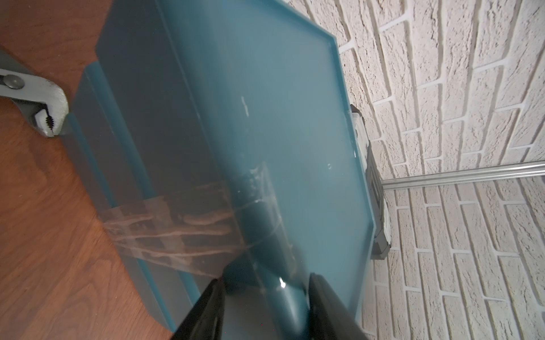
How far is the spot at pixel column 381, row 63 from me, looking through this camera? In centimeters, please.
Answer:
44.4 centimeters
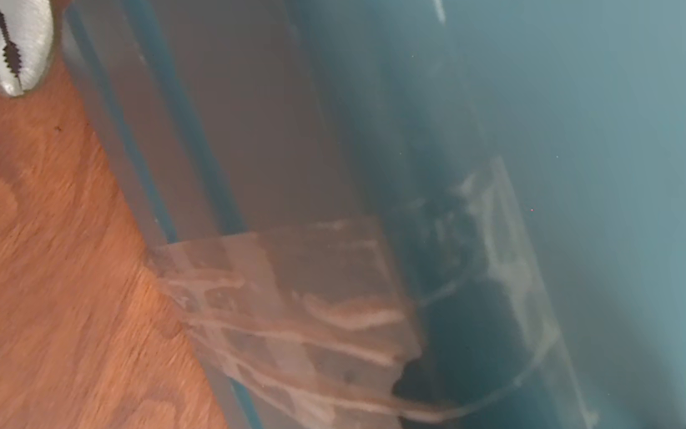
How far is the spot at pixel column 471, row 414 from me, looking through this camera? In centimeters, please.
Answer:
6.6 centimeters
